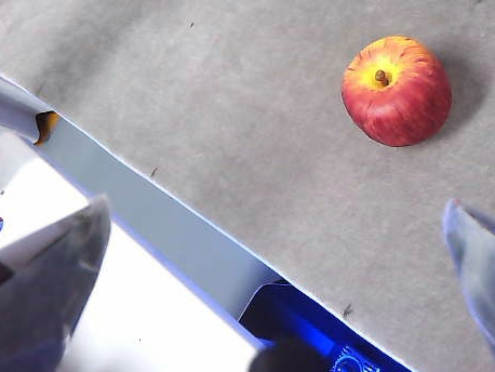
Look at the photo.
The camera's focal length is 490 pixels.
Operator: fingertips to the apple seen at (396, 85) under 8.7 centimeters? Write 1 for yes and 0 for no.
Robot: 0
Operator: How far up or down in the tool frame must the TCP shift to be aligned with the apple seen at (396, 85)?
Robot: down 2.0 centimeters
